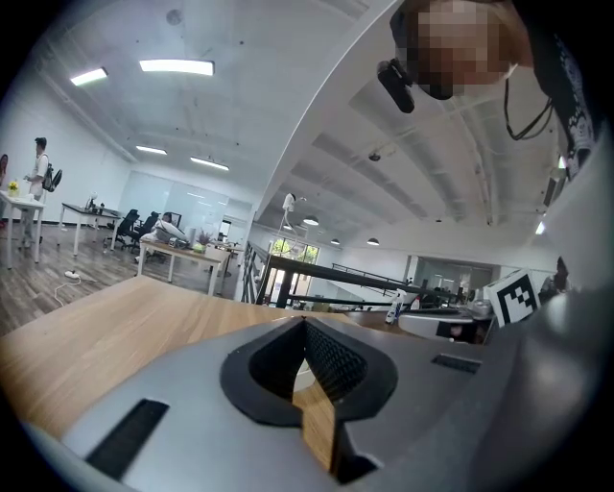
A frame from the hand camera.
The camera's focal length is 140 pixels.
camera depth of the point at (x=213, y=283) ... 1.40 m
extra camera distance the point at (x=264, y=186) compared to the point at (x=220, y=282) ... 2.39 m
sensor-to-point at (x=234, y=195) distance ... 4.78 m
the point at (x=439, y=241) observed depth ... 4.34 m
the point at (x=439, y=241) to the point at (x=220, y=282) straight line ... 7.14 m
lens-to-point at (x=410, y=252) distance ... 5.07 m
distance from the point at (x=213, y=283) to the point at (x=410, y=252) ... 6.35 m
